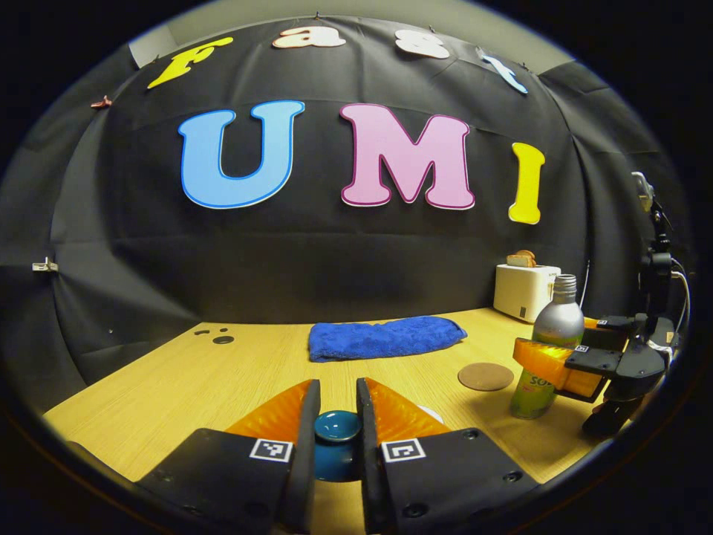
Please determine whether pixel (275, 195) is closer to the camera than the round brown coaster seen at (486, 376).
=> No
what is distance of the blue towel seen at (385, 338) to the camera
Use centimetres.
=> Roughly 47.1 cm.
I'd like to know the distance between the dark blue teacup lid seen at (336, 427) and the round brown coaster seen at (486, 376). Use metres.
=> That's roughly 0.338 m.
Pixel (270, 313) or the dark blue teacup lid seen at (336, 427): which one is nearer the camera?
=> Going with the dark blue teacup lid seen at (336, 427).
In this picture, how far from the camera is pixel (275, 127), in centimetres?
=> Maybe 45.9 cm.
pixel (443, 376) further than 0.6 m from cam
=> No
